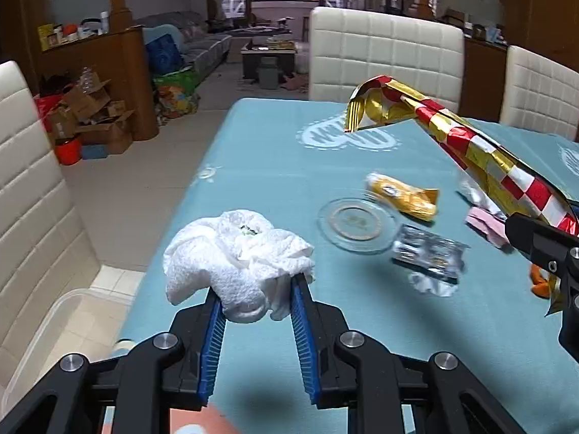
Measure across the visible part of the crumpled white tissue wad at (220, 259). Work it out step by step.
Real size ~ 4.7 cm
Endpoints: (167, 245), (289, 279)
Size in pixels = sqrt((289 - 167)**2 + (279 - 245)**2) = 127 px
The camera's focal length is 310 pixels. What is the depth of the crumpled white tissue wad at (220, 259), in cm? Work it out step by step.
Depth = focal length * real size / size in pixels = 310 * 4.7 / 127 = 11.5 cm
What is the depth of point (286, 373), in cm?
19.2
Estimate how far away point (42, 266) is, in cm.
47.4
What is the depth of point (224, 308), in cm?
10.2
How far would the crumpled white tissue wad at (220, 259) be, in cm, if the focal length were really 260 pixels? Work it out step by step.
Depth = focal length * real size / size in pixels = 260 * 4.7 / 127 = 9.6 cm
